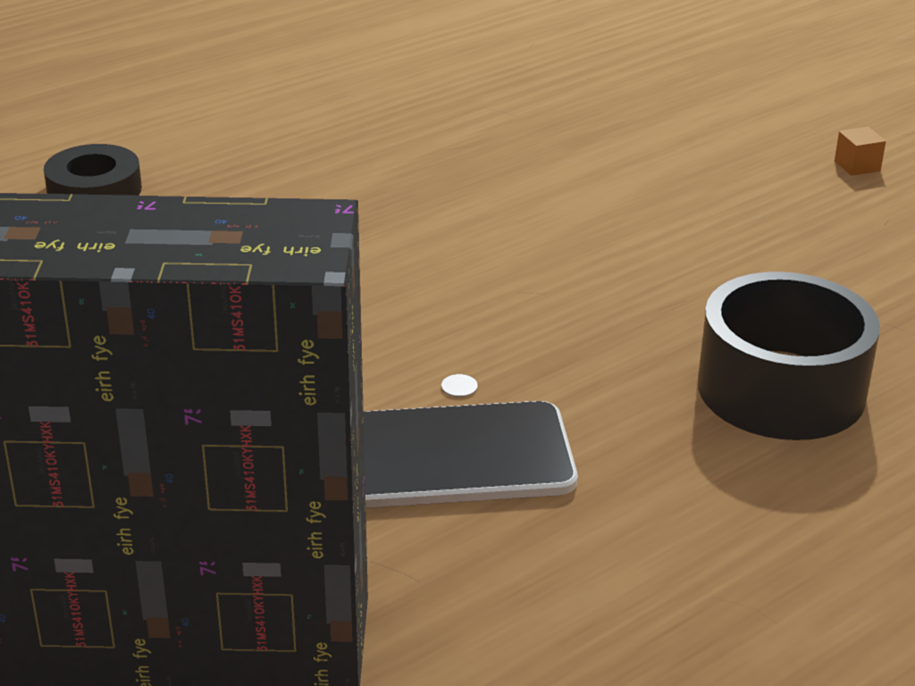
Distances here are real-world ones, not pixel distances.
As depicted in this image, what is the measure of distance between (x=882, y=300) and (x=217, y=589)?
485mm

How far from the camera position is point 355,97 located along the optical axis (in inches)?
46.90

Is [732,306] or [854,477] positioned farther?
[732,306]

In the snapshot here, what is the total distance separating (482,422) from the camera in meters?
0.85

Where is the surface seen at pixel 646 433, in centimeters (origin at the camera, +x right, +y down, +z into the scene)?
(10.0, 4.8, 85.4)

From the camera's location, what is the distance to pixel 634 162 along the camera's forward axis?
3.648 feet

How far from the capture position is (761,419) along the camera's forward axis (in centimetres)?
84.9

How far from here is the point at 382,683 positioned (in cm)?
70.2

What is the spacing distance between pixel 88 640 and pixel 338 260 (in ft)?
0.69

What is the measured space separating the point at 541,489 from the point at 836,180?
0.40 m

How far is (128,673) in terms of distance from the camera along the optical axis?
27.02 inches

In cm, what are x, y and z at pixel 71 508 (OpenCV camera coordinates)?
(-15.2, 6.5, 63.6)

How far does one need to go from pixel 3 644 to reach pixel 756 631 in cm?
33.1

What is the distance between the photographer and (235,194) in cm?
106.7

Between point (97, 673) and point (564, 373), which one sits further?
point (564, 373)

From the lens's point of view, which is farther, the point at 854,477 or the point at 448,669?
the point at 854,477

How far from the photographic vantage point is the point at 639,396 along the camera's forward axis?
88.3 centimetres
